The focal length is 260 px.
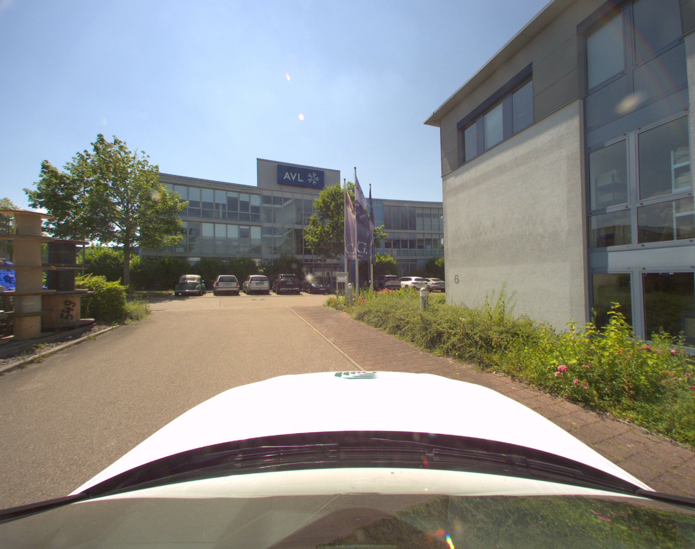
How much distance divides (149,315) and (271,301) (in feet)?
21.7

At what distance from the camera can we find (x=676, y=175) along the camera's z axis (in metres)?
5.65

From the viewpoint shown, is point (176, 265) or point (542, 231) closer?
point (542, 231)

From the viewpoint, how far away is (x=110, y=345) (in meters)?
5.80

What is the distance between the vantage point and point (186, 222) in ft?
86.1

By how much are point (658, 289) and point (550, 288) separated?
297 cm

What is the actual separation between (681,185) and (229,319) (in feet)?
40.1

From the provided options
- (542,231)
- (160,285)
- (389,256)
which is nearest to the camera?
(542,231)

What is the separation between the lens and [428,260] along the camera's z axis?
3344cm

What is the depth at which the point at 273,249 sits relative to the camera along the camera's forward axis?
3009 cm

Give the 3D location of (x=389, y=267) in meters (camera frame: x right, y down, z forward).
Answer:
(4.32, -0.58, 30.39)

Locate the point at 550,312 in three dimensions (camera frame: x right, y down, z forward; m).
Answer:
(5.98, 1.16, 7.84)

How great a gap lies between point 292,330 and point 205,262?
21.0 meters

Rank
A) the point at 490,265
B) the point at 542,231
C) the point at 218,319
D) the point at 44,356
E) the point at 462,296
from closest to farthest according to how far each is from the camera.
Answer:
the point at 44,356 → the point at 542,231 → the point at 218,319 → the point at 490,265 → the point at 462,296

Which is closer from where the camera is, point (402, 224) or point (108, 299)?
point (108, 299)

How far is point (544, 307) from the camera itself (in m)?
8.00

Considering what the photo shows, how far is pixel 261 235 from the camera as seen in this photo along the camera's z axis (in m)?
29.6

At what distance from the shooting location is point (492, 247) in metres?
9.82

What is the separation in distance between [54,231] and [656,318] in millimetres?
27821

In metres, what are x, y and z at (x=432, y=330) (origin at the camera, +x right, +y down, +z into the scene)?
(1.66, 1.16, 5.37)

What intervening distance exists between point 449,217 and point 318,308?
738cm

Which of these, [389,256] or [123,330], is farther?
[389,256]

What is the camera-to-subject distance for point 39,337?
228 inches
